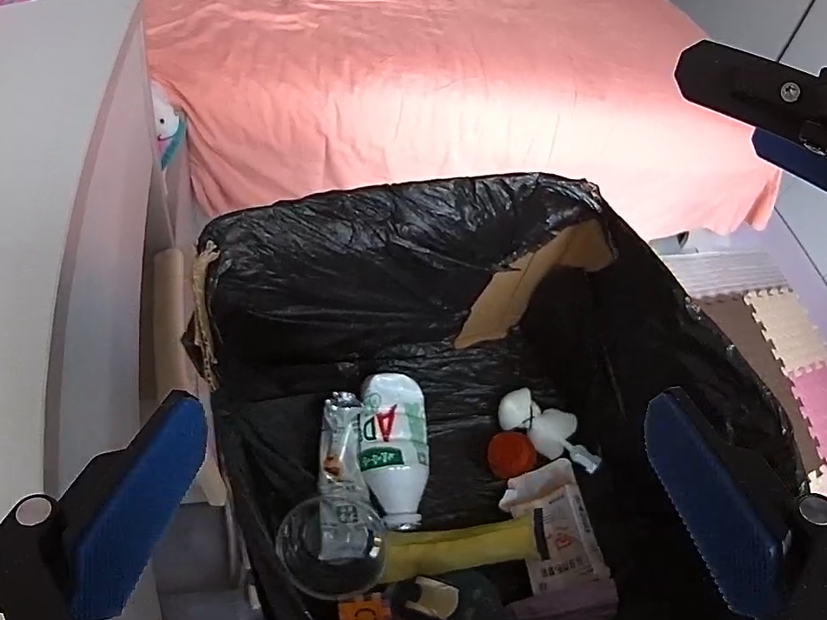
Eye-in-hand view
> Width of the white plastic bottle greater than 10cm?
no
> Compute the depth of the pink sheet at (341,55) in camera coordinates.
Estimated at 86.7cm.
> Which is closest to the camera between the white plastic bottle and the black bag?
It's the white plastic bottle.
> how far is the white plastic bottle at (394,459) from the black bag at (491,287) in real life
I get 17.9cm.
